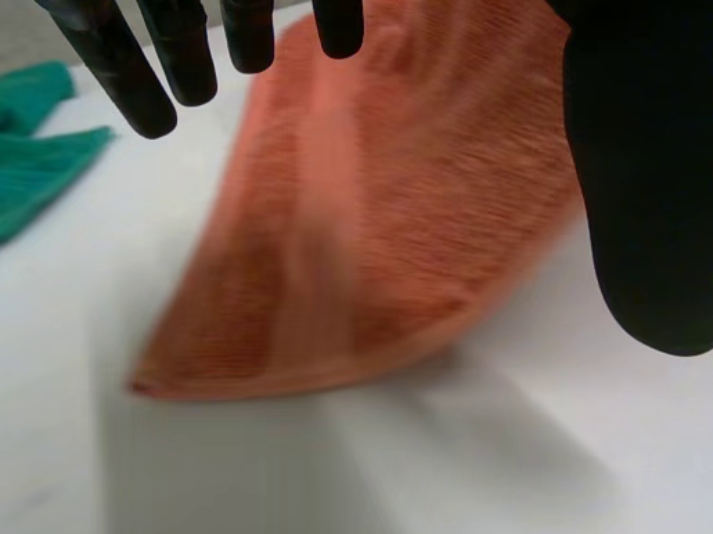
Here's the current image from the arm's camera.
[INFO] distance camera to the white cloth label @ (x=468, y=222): No white cloth label in this image
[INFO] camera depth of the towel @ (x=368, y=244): 21 centimeters
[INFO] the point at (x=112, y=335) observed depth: 20 centimeters
